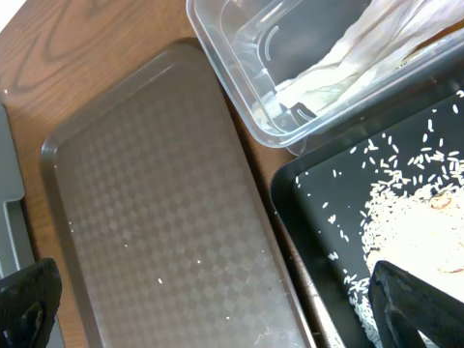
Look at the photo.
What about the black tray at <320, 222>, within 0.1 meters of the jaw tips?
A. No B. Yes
A
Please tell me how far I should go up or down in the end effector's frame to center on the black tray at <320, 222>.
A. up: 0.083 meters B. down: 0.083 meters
B
